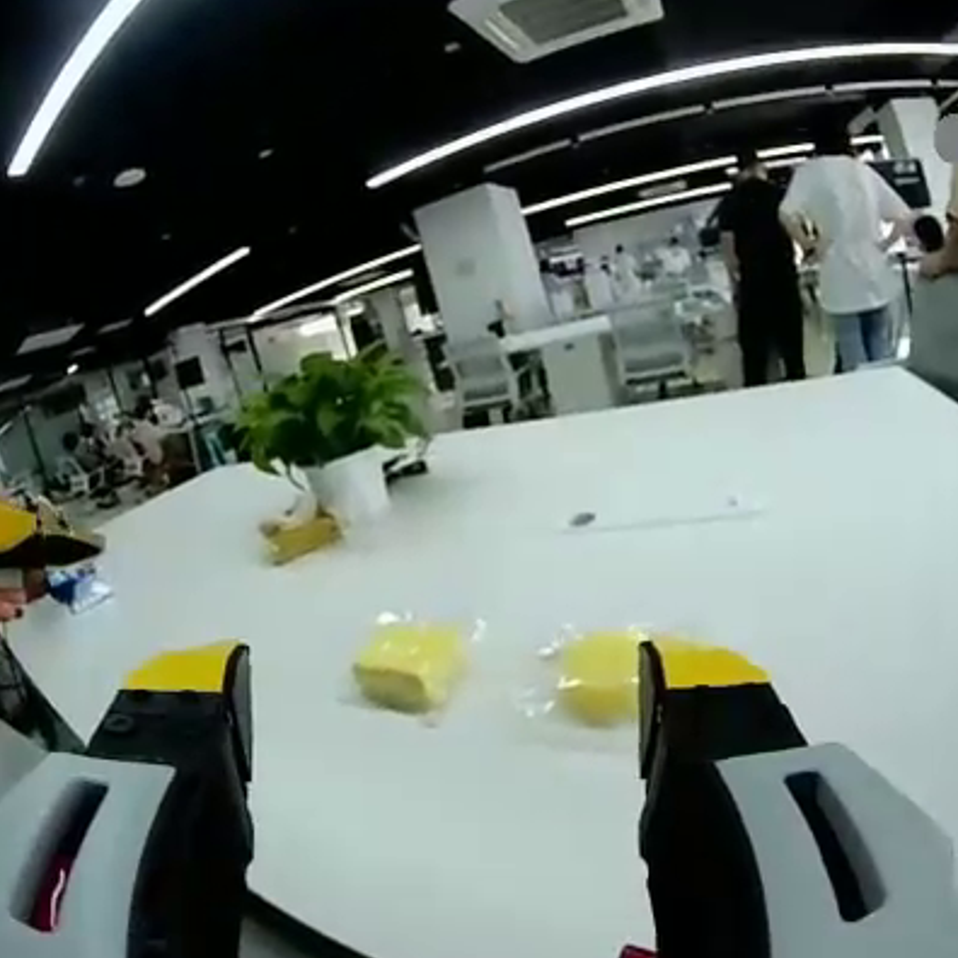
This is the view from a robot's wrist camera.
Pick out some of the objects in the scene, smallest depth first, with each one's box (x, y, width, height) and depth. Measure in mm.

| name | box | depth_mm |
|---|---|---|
| yellow sponge | [559, 629, 87, 97] | 348 |
| yellow sponge | [353, 624, 111, 90] | 416 |
| blue plastic packet | [46, 564, 65, 50] | 815 |
| green potted plant | [237, 348, 189, 172] | 829 |
| gray office chair | [610, 305, 84, 89] | 3158 |
| gray office chair | [448, 336, 87, 85] | 3833 |

